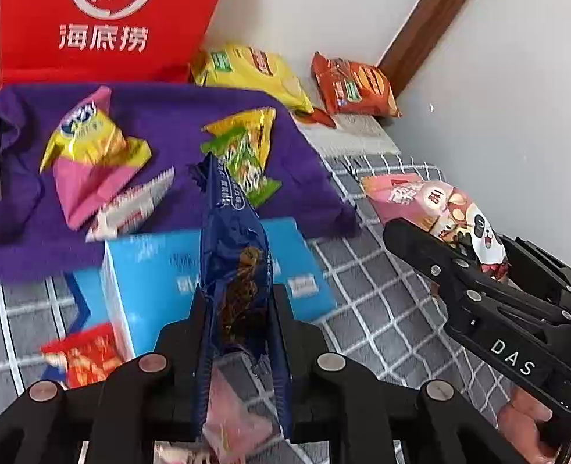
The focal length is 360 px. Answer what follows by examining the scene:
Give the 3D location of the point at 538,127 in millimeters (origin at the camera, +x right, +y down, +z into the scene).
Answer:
(449, -166, 490)

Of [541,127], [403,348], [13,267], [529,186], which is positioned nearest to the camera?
[13,267]

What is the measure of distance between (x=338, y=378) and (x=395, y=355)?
29.9 cm

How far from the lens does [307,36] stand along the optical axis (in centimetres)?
54.7

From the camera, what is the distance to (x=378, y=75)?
636mm

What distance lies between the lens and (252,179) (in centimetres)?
34.6

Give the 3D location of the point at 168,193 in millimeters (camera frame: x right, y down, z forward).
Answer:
(-109, -35, 322)

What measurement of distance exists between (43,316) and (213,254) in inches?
7.70

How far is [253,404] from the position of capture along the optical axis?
25.1cm

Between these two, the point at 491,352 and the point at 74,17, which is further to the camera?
the point at 74,17

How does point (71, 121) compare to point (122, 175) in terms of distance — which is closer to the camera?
point (71, 121)

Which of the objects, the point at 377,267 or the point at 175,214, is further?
the point at 377,267

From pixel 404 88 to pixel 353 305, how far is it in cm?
55.2

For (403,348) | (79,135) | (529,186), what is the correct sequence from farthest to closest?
(529,186) > (403,348) > (79,135)

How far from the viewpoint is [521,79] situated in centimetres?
49.2

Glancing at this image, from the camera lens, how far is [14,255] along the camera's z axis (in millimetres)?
190

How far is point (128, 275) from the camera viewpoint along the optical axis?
20.5 cm

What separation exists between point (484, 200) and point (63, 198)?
0.67 m

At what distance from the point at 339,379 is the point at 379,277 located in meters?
0.33

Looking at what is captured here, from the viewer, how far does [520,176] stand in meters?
0.54

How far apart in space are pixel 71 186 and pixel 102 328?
0.12 meters

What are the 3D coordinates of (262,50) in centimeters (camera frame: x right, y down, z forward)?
(-3.2, -29.6, 53.2)

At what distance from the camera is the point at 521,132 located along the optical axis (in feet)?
1.70
